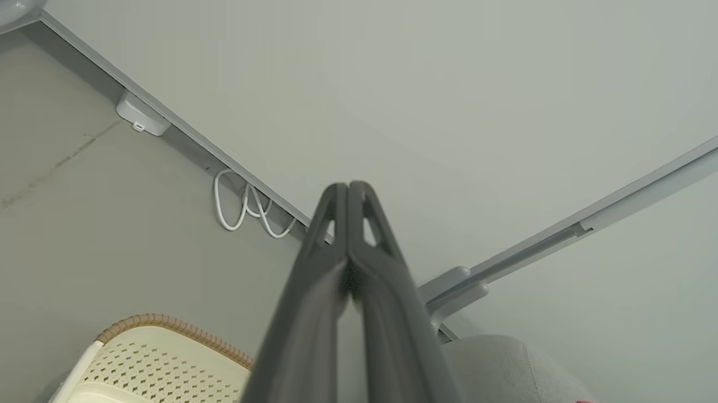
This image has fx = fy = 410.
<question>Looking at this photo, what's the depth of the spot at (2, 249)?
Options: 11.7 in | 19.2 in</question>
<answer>19.2 in</answer>
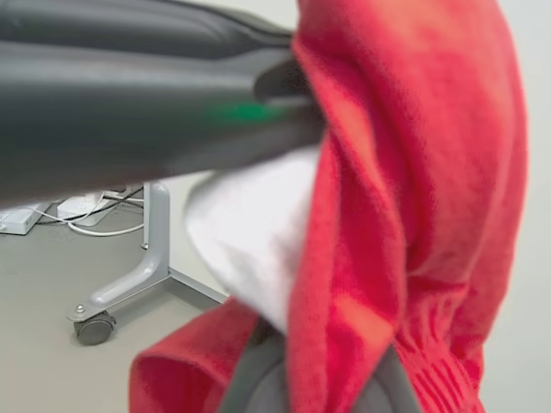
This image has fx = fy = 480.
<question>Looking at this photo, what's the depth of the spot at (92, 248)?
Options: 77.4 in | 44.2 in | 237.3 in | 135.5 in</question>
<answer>44.2 in</answer>
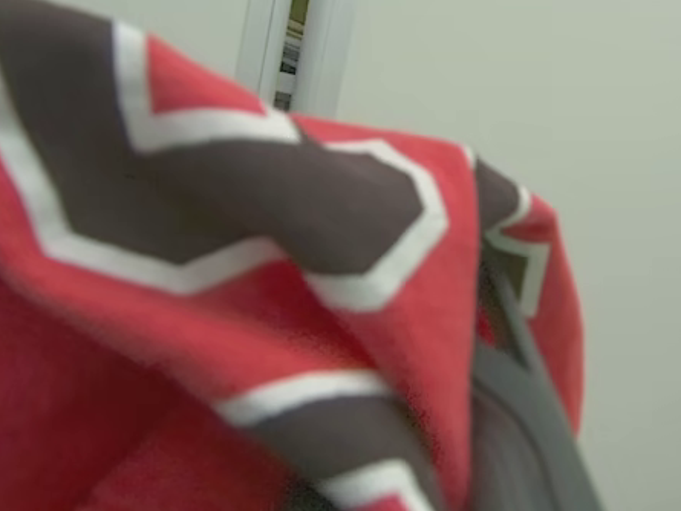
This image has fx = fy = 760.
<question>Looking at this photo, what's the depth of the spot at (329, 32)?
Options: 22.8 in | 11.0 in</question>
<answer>22.8 in</answer>
